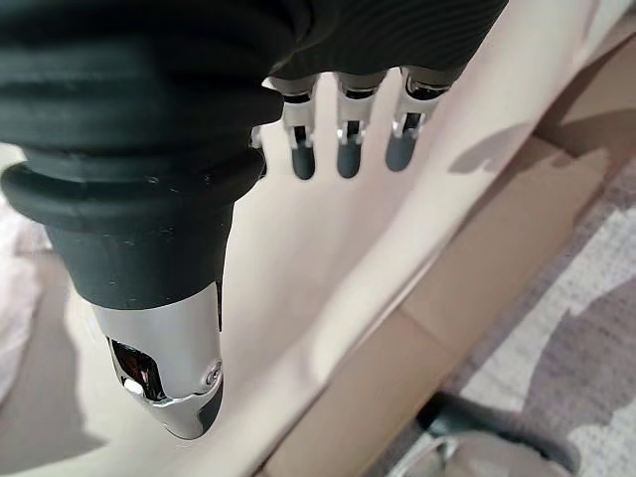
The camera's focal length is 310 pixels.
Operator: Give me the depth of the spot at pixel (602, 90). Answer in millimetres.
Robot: Approximately 318 mm.
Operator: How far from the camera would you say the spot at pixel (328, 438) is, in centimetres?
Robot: 30.8 cm from the camera.
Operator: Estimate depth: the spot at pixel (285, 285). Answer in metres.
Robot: That's 0.234 m.
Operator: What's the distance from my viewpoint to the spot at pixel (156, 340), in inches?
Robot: 2.2 in, roughly.
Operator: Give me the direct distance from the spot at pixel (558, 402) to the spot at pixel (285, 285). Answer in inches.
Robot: About 18.6 in.
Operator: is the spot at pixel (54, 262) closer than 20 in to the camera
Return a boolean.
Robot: true
